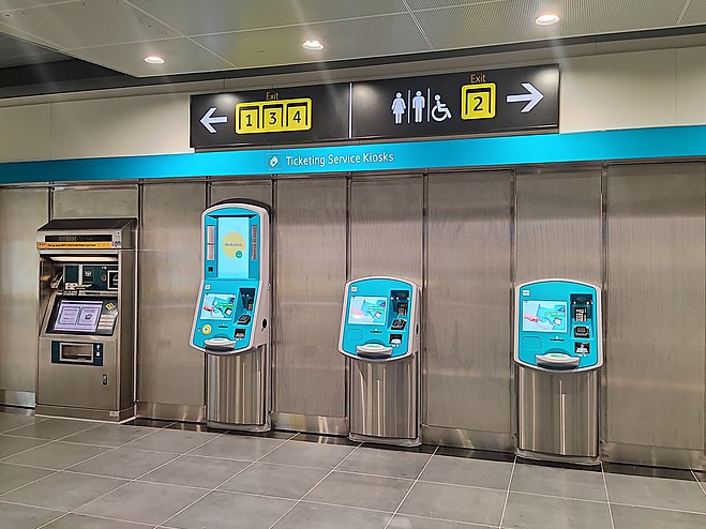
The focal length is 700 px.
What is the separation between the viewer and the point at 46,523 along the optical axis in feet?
13.8

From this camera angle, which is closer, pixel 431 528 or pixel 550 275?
pixel 431 528

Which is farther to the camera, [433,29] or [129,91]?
[129,91]

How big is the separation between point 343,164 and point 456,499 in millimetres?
2826

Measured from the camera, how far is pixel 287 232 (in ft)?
21.8

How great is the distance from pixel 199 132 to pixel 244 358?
6.97 ft

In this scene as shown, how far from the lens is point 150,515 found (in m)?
4.35

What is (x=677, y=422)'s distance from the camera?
5.56 meters

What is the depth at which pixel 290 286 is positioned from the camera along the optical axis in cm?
662

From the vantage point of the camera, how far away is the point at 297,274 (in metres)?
6.59

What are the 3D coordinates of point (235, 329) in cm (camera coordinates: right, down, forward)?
(-106, 59, 630)

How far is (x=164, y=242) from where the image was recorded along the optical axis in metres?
7.01

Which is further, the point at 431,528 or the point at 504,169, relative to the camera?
the point at 504,169

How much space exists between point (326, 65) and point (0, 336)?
4.73 meters

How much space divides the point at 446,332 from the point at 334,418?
1.33 m

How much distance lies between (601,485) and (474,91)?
3156 millimetres

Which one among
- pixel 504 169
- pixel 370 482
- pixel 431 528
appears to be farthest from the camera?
pixel 504 169

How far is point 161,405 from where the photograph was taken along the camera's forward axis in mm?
7033

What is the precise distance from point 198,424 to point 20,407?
2.20 meters

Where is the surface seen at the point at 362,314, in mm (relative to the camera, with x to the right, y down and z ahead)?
(83, 432, 6070)

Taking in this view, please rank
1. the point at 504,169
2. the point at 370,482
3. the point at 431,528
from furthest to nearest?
the point at 504,169 → the point at 370,482 → the point at 431,528

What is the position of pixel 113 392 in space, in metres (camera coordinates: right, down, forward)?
(-2.36, 1.26, 6.84)

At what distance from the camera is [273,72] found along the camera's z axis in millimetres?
6210
